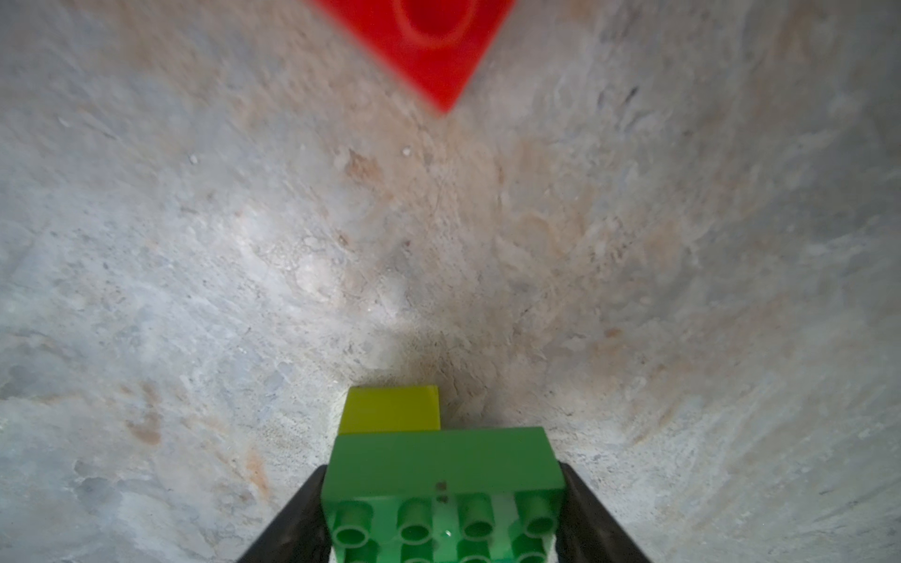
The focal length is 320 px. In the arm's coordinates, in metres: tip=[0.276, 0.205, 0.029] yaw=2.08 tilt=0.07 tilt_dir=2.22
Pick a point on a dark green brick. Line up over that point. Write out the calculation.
Dark green brick: pixel (442, 467)
Where the gripper would land: (438, 478)
Offset right in the image ~ 0.001 m
Offset up in the image ~ 0.016 m
Image right, in the arm's axes = (cos(yaw), sin(yaw)) = (cos(2.08), sin(2.08)) = (-0.487, 0.873)
Image up, in the arm's axes = (-sin(yaw), cos(yaw)) = (-0.873, -0.487)
Move = offset right * image right + offset up * image up = 0.001 * (-0.487, 0.873) + 0.016 * (-0.873, -0.487) = (-0.014, -0.007) m
New position = tip + move = (0.276, 0.205) + (-0.014, -0.007) = (0.262, 0.198) m
Length of the move = sqrt((-0.014)**2 + (-0.007)**2) = 0.016 m
Already lined up (within 0.02 m)? 0.016 < 0.02, so yes
